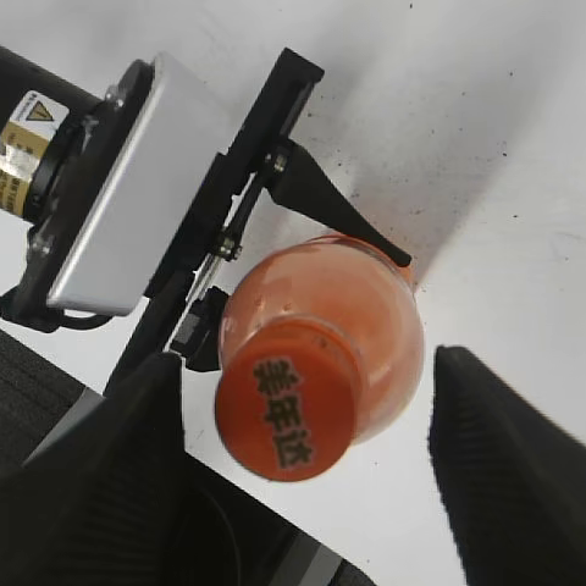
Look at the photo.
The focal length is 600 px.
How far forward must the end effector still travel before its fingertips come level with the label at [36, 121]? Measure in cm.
11.5 cm
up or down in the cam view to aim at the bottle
Up
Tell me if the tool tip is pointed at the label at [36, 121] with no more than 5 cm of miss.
No
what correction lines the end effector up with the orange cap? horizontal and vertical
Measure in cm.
0.4 cm to the left / 0.4 cm up
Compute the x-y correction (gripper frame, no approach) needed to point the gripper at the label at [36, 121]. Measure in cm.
9.2 cm to the left / 3.4 cm up
